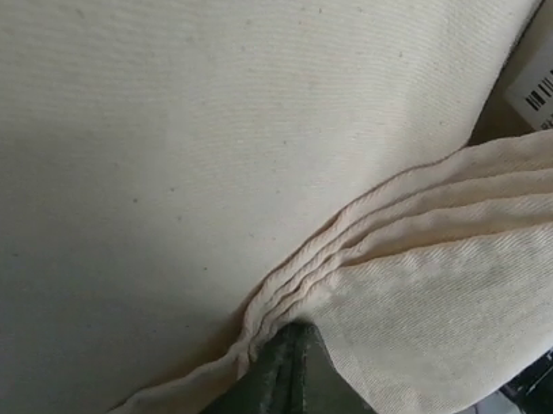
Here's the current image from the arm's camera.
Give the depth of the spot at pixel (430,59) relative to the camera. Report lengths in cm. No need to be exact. 10 centimeters
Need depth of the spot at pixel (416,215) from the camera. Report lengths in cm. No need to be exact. 12 centimeters
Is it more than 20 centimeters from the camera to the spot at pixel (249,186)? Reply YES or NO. NO
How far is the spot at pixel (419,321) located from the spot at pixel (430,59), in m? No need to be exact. 0.06 meters
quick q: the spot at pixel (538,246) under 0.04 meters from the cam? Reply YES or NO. NO
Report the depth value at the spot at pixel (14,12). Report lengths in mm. 51 millimeters
